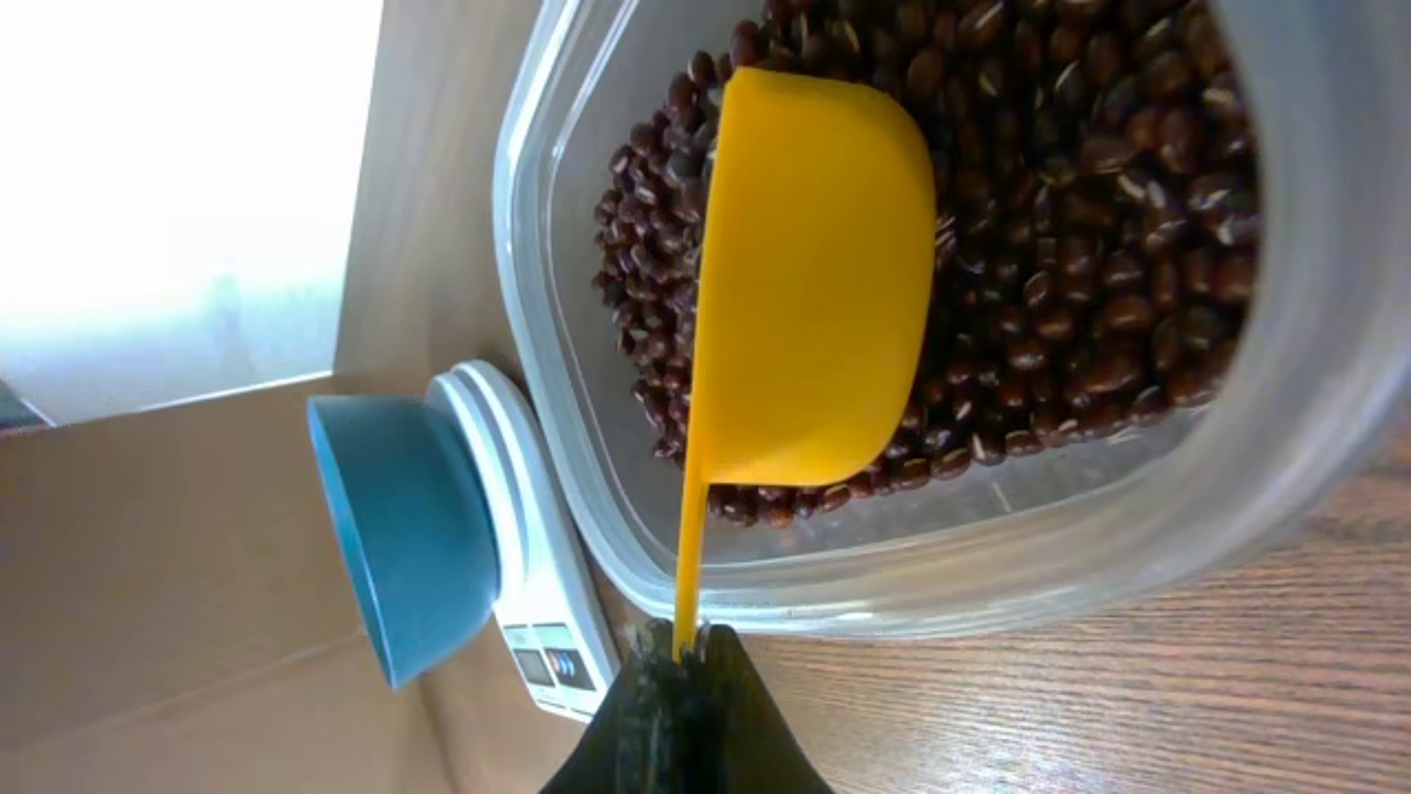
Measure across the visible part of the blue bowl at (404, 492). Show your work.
Actual span ≈ 13.8 cm
Opposite edges: (377, 398), (449, 650)
Span in the image = sqrt((449 - 377)^2 + (650 - 398)^2) = 262 px
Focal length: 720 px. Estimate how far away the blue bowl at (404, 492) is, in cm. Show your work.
Depth = focal length * actual span / span in the image = 720 * 13.8 / 262 = 37.9 cm
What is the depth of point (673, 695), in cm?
7.3
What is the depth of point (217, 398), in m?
1.085
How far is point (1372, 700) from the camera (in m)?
0.113
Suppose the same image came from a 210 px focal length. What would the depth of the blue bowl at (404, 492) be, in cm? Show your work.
Depth = focal length * actual span / span in the image = 210 * 13.8 / 262 = 11.1 cm
